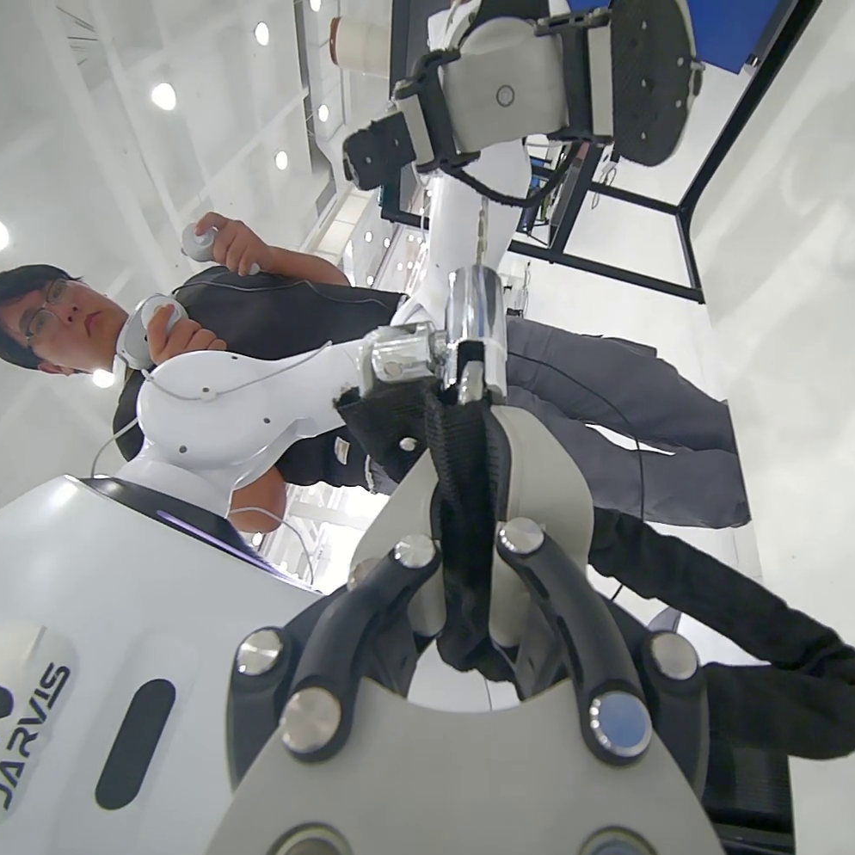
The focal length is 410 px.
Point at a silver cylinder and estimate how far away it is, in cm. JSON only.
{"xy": [473, 310], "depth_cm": 12.3}
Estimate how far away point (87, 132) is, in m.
2.74
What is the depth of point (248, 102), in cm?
384.6
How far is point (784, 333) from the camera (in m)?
0.36
